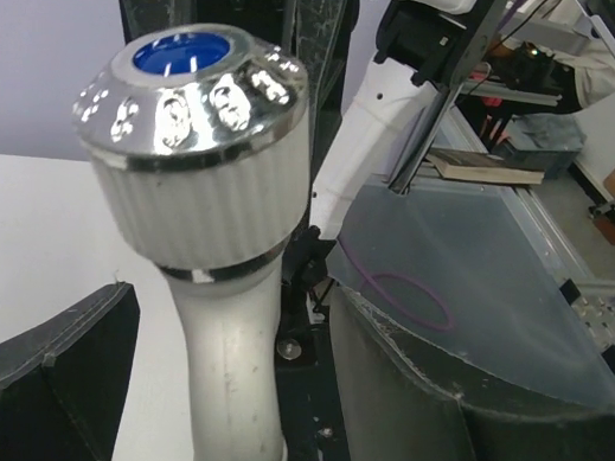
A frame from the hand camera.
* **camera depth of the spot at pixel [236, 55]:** 0.08 metres
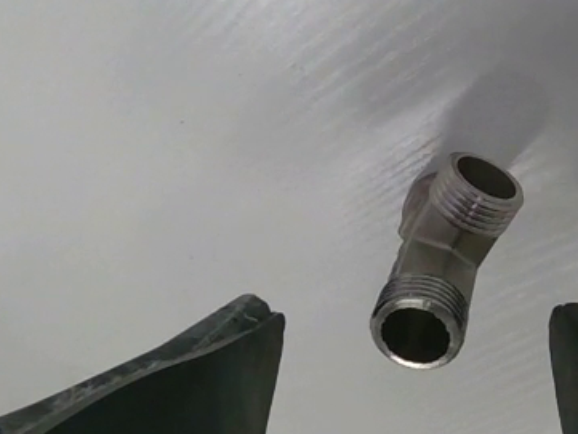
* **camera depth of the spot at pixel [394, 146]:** 0.18 metres
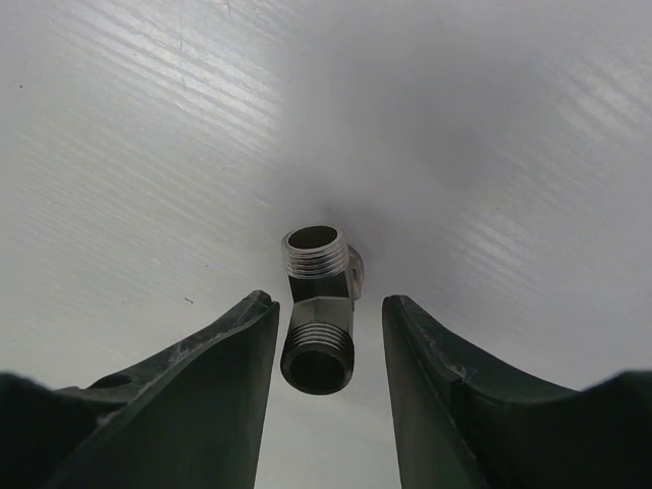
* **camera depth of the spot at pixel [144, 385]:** 0.07 metres
